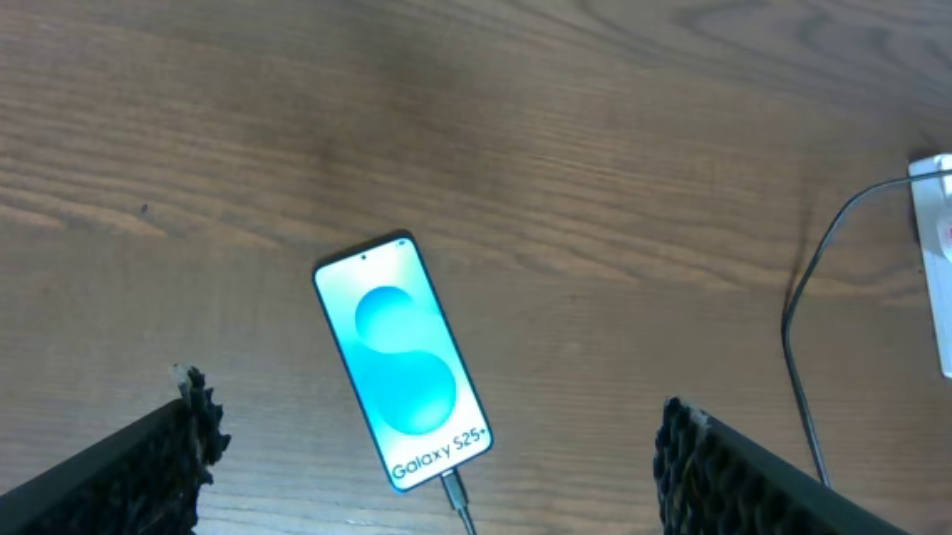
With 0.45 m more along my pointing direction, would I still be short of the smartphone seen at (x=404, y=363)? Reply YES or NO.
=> NO
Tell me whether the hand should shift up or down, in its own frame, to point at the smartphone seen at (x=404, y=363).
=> Down.
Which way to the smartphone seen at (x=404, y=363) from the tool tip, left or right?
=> Left.
